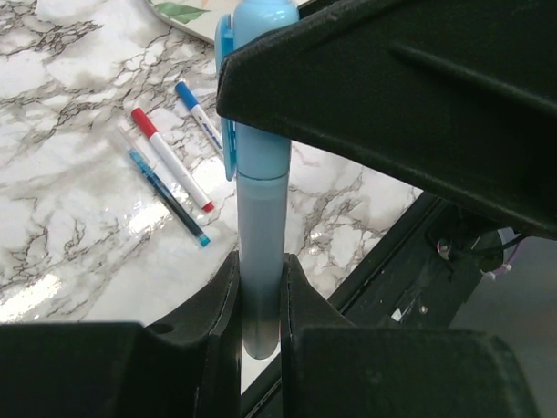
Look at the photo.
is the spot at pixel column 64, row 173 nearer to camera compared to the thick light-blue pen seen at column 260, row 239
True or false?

false

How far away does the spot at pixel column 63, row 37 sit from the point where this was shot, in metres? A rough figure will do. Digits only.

0.35

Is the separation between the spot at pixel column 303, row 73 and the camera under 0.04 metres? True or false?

false

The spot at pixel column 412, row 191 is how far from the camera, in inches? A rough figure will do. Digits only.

20

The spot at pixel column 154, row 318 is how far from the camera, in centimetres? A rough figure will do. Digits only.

32

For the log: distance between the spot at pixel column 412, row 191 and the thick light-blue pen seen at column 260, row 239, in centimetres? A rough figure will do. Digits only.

46

